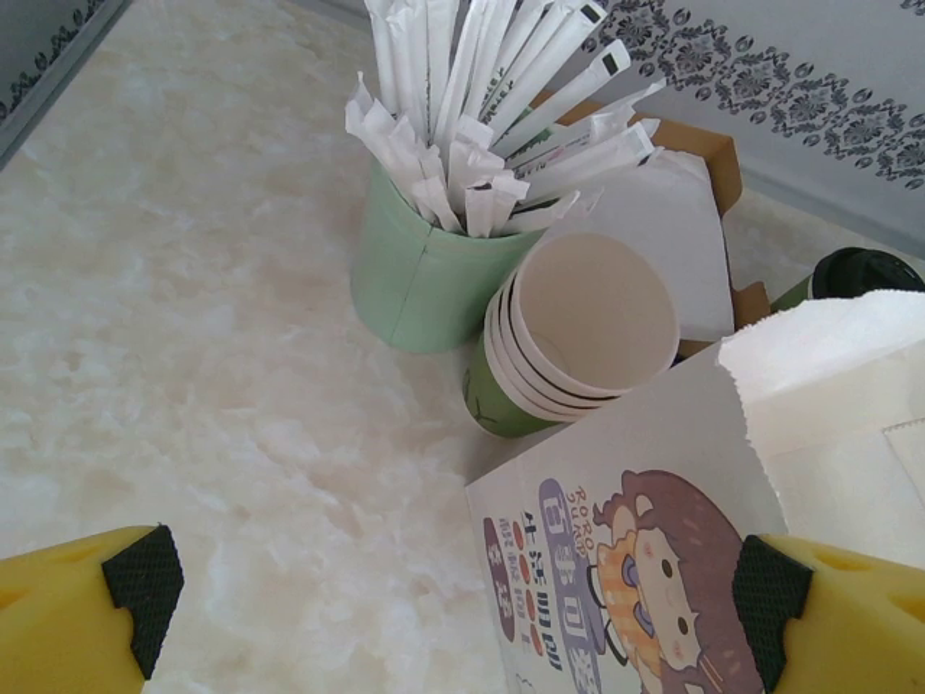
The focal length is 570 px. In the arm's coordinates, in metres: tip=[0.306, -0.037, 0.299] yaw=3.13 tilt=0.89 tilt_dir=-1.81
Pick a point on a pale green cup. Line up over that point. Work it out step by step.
Pale green cup: at (425, 281)
Where the gripper would land: (328, 585)
Gap right in the image ≈ 0.032 m
Gap up in the image ≈ 0.156 m
Image right, in the arm's axes = (cos(yaw), sin(yaw)) = (cos(3.13), sin(3.13)) = (-1.000, 0.012)
Image up, in the arm's axes = (-sin(yaw), cos(yaw)) = (-0.012, -1.000)
Move = gap right * image right + gap up * image up = 0.032 * (-1.000, 0.012) + 0.156 * (-0.012, -1.000) = (-0.034, -0.156) m
New position = tip + move = (0.306, -0.037) + (-0.034, -0.156) = (0.272, -0.193) m
Length of the move = sqrt((-0.034)^2 + (-0.156)^2) = 0.160 m
Lined up to begin with (within 0.02 m)? 0.160 >= 0.02, so no
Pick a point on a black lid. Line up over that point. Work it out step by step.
Black lid: at (849, 273)
Where the gripper would land: (328, 585)
Gap right in the image ≈ 0.321 m
Gap up in the image ≈ 0.195 m
Image right, in the arm's axes = (cos(yaw), sin(yaw)) = (cos(3.13), sin(3.13)) = (-1.000, 0.012)
Image up, in the arm's axes = (-sin(yaw), cos(yaw)) = (-0.012, -1.000)
Move = gap right * image right + gap up * image up = 0.321 * (-1.000, 0.012) + 0.195 * (-0.012, -1.000) = (-0.323, -0.191) m
New position = tip + move = (0.306, -0.037) + (-0.323, -0.191) = (-0.017, -0.228) m
Length of the move = sqrt((-0.323)^2 + (-0.191)^2) = 0.375 m
Lined up to begin with (within 0.02 m)? 0.375 >= 0.02, so no
